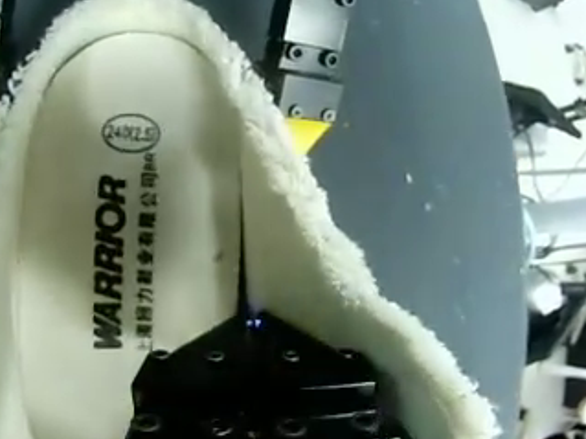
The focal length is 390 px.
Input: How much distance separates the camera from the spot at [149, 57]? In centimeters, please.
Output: 10.0 cm or so.
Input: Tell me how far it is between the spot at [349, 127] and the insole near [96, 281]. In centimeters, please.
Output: I'd say 12.2 cm.
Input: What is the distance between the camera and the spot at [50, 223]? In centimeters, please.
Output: Somewhere near 9.8 cm.
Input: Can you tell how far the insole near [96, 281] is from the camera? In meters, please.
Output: That's 0.103 m.
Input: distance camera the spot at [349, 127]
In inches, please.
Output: Around 6.7 in.
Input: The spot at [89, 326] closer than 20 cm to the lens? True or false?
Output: True.
